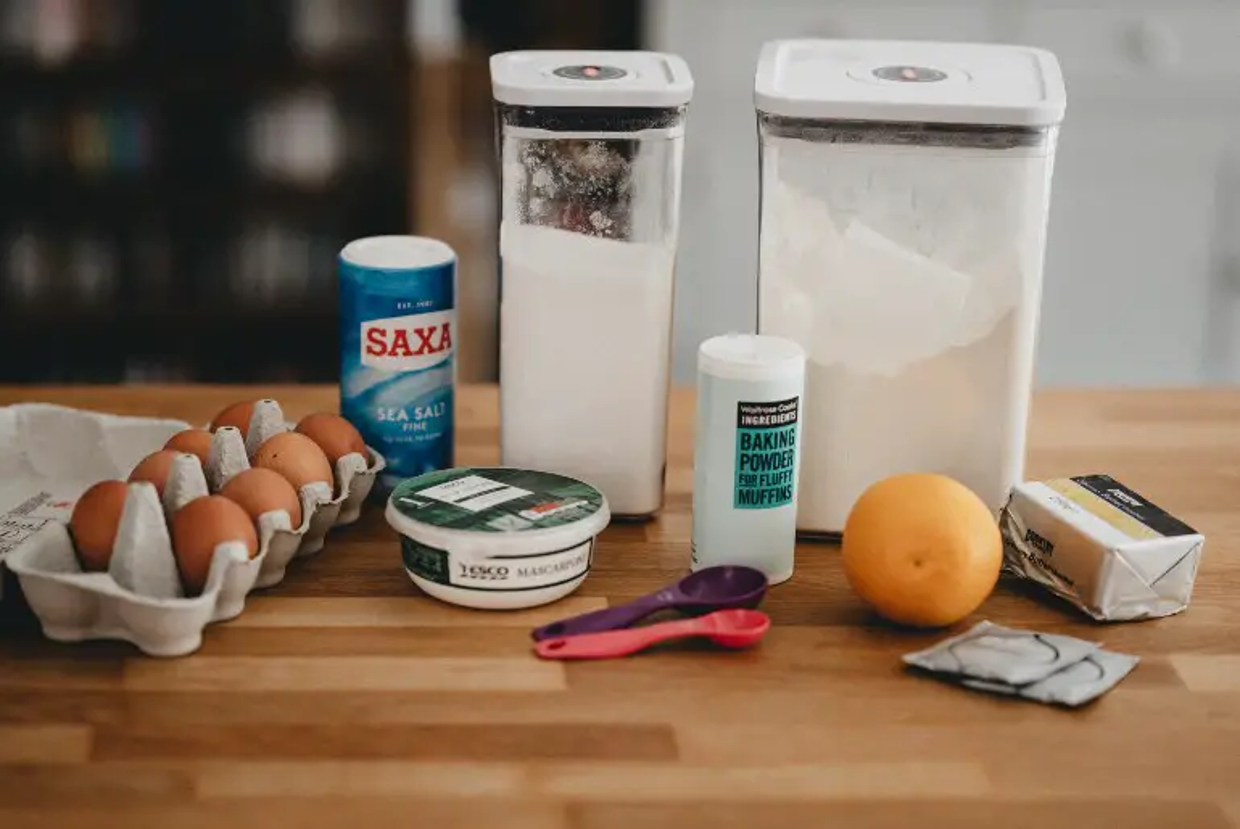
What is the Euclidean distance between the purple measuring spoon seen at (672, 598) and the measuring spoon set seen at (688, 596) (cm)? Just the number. 1
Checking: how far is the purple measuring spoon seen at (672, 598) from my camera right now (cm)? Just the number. 127
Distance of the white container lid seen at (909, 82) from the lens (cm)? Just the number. 133
